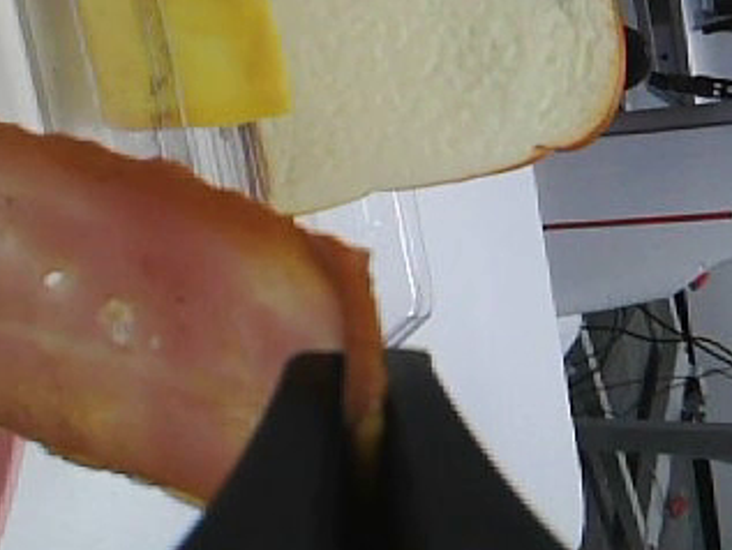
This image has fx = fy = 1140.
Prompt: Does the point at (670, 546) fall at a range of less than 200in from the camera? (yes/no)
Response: Yes

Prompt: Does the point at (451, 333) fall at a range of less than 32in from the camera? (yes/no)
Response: Yes

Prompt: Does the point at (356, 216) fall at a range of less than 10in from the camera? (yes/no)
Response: No

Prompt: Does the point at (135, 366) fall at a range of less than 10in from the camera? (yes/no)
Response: Yes

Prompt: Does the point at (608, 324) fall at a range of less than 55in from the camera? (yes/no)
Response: No

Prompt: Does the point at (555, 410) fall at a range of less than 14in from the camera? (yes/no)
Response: No

